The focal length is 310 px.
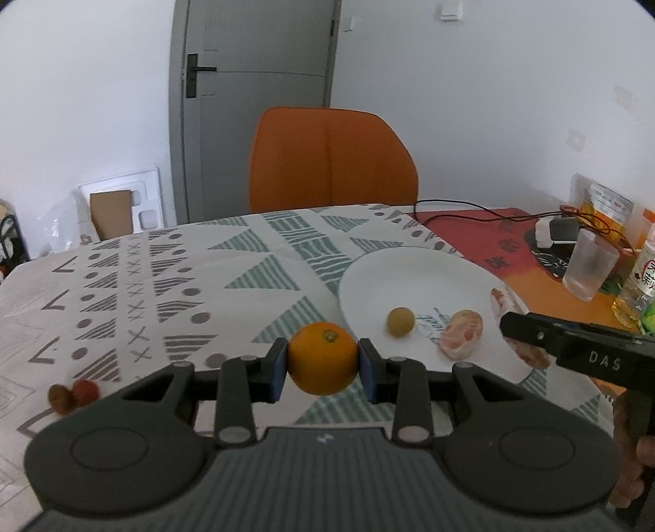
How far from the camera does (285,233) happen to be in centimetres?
42.4

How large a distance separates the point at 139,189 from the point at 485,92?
1576mm

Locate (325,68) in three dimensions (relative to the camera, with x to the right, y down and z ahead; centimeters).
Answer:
(0.0, -115.7, 143.6)

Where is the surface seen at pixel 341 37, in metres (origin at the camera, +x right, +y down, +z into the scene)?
(0.086, -1.305, 1.312)

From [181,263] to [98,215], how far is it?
1364mm

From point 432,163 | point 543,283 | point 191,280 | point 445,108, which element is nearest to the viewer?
point 191,280

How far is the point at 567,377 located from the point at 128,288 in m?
0.48

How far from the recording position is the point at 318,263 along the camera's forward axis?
36.3 cm

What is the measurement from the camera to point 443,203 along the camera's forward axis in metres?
0.67

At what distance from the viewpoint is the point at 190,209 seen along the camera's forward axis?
1.53 meters

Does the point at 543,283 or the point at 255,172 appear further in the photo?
the point at 255,172

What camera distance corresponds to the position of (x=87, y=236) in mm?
1141

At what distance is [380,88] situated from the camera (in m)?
1.18

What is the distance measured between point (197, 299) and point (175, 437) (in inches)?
9.90

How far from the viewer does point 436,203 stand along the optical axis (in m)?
0.66

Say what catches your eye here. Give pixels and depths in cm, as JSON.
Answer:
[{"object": "patterned tablecloth", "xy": [164, 287], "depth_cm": 29.7}, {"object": "small orange", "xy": [322, 358], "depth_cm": 12.7}, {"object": "white plate", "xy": [409, 278], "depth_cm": 33.1}, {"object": "small round yellow-brown fruit", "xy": [400, 322], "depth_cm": 26.5}]

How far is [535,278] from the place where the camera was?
41.1cm

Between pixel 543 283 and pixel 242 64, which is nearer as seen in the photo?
pixel 543 283
